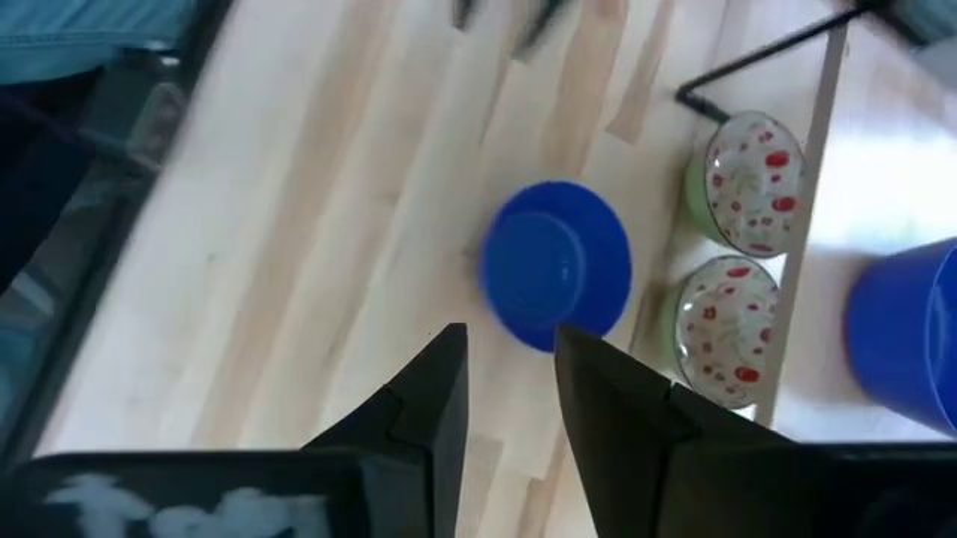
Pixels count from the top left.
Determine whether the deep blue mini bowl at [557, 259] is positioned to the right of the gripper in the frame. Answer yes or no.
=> Yes.
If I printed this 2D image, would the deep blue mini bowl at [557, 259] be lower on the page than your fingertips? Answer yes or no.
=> No.
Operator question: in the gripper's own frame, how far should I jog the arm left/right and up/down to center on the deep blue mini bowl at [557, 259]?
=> It's 5.3 centimeters right and 7.3 centimeters down.
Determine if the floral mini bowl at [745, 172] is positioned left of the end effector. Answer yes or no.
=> No.
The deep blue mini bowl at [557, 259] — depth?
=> Somewhere near 38.4 centimeters.
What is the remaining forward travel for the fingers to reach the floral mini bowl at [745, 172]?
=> Approximately 34.4 centimeters.
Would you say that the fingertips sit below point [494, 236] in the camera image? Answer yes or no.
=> Yes.
